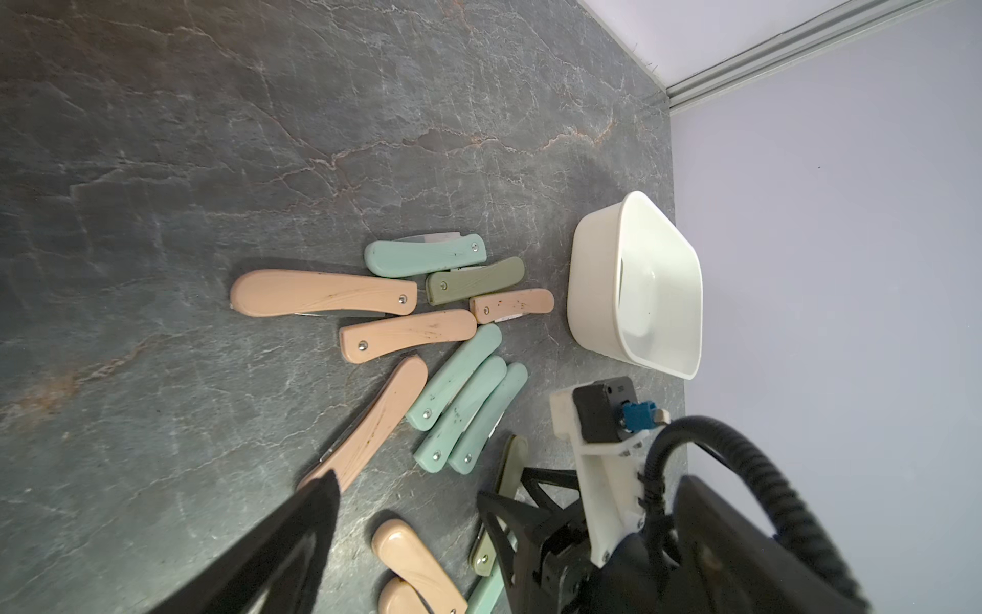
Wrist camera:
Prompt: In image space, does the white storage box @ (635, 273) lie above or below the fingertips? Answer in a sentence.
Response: The white storage box @ (635, 273) appears above the fingertips in the picture.

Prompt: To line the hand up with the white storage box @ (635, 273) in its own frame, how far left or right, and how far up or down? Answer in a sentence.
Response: The alignment correction needed for the white storage box @ (635, 273) in the gripper's frame is 7.9 inches right and 3.9 inches down.

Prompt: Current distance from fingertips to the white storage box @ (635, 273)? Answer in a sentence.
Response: The white storage box @ (635, 273) sits 17.7 inches from the gripper's fingertips.

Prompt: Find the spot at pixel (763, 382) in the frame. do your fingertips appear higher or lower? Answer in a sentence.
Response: The fingertips are lower in the frame.

